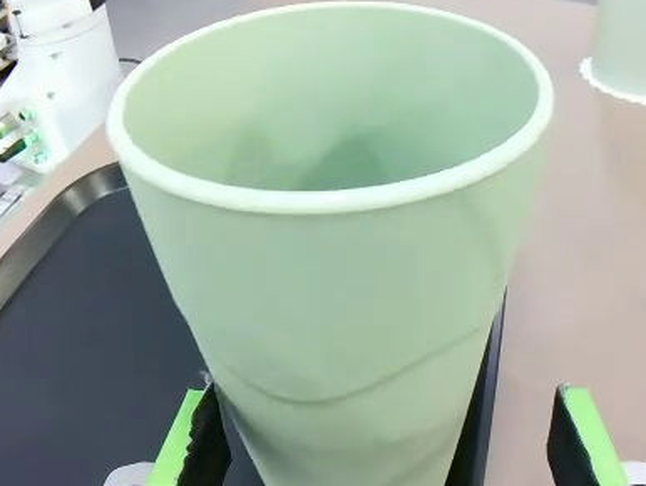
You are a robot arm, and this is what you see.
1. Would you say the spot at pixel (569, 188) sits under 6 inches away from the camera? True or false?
false
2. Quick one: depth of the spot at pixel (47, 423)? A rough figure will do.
9 inches
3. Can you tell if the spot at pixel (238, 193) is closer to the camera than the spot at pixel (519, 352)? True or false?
true
